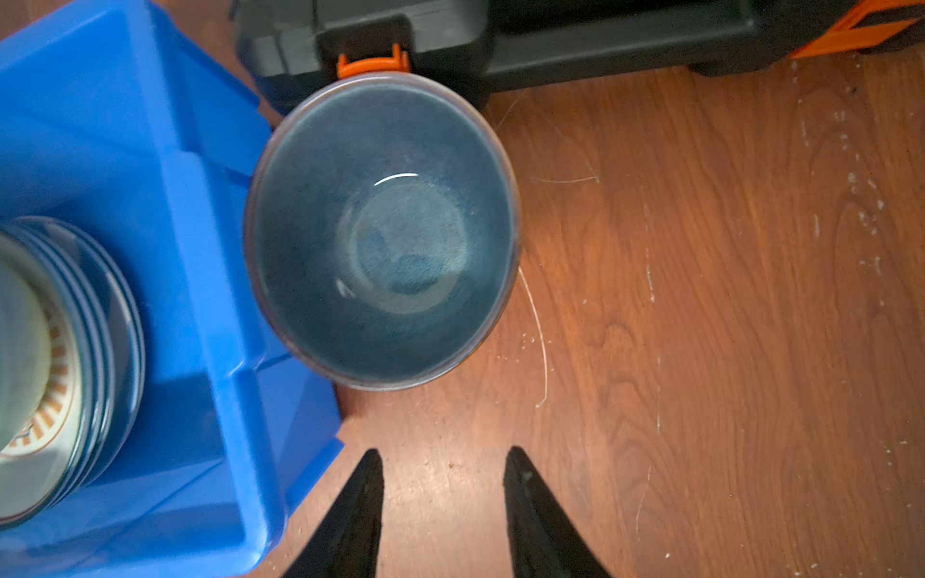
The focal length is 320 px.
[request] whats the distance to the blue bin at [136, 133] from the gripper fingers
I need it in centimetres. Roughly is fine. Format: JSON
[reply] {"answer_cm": 27}
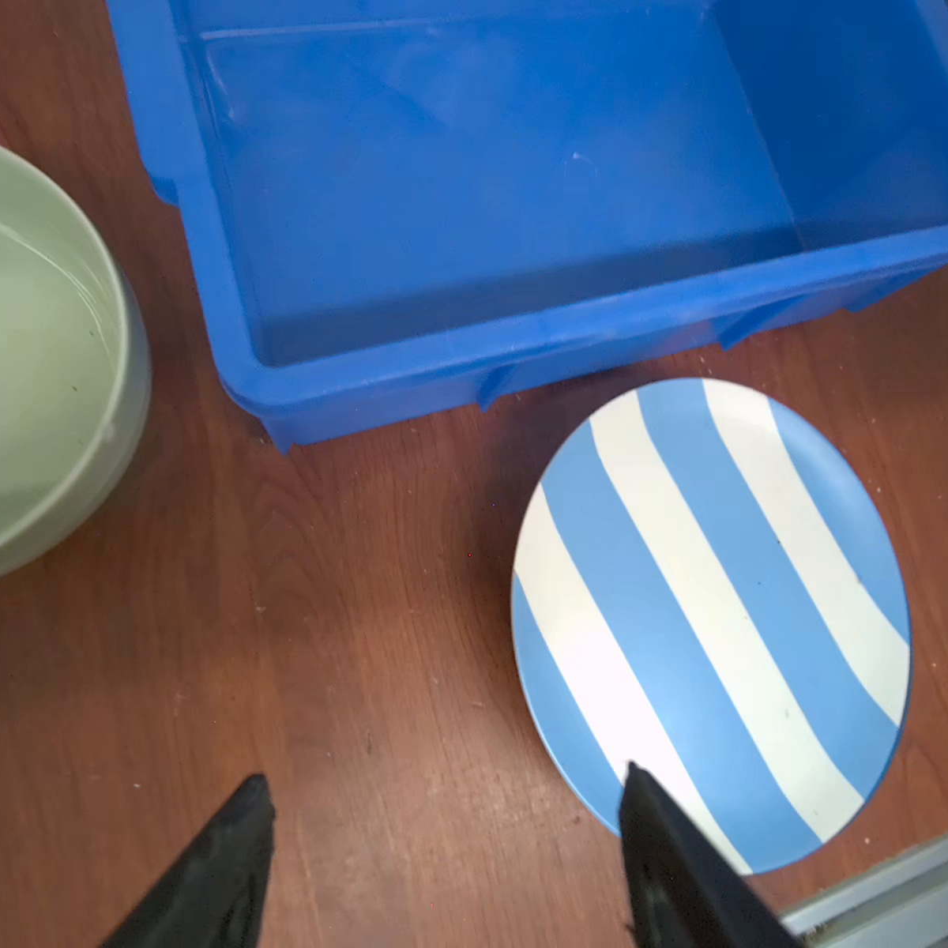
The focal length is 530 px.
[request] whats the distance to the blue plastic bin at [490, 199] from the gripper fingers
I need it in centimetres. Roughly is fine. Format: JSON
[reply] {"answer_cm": 28}
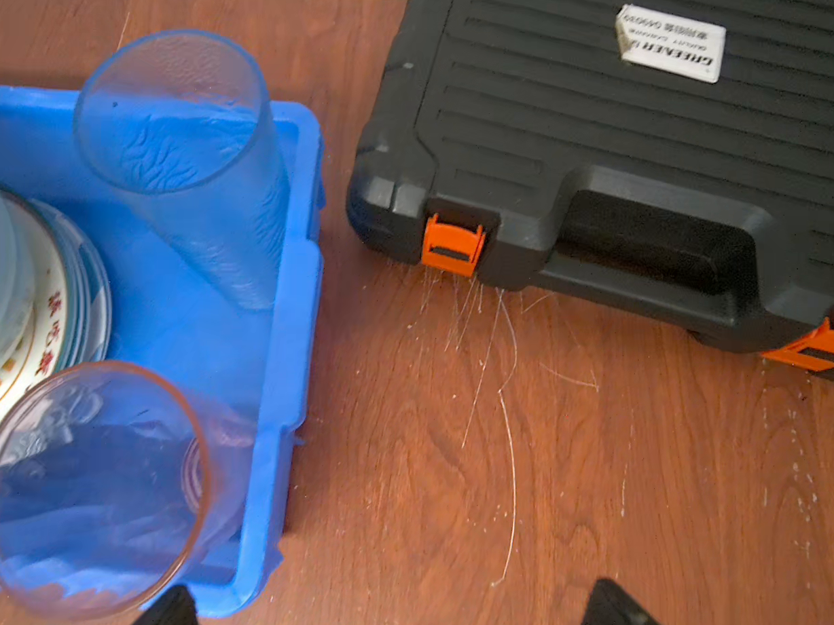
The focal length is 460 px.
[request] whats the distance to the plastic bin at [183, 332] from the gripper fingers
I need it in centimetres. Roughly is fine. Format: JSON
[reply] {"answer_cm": 28}
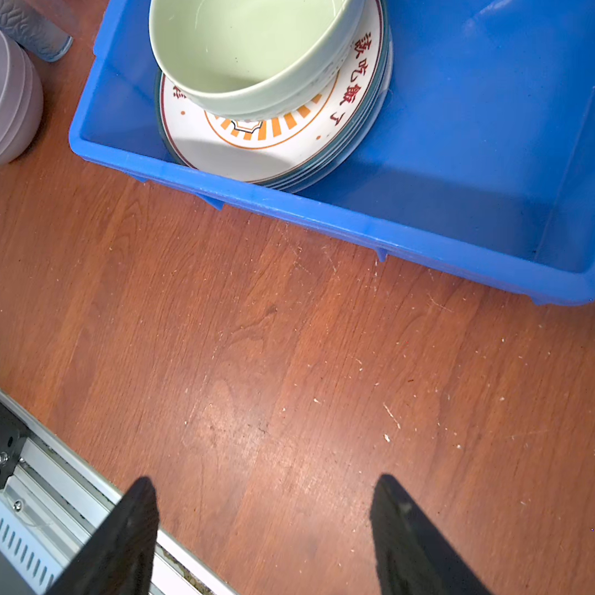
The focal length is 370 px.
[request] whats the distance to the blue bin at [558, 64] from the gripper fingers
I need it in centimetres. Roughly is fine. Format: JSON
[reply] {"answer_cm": 33}
